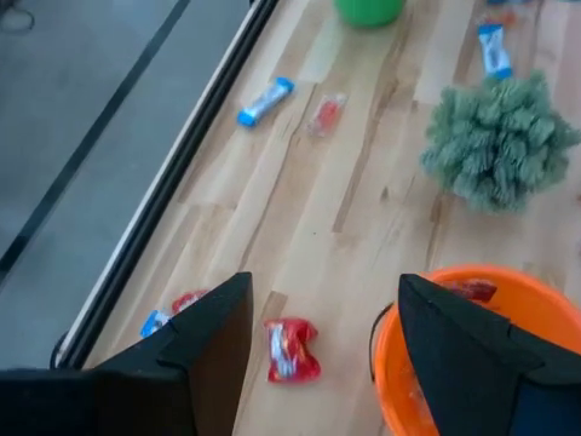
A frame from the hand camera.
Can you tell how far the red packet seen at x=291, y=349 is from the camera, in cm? 41.4 cm
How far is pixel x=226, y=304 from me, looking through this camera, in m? 0.083 m
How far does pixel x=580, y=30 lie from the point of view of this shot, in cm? 55.2 cm
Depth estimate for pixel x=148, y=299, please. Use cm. 49.2 cm
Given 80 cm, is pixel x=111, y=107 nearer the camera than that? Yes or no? no
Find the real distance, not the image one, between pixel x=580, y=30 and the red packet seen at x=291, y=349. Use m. 0.594 m
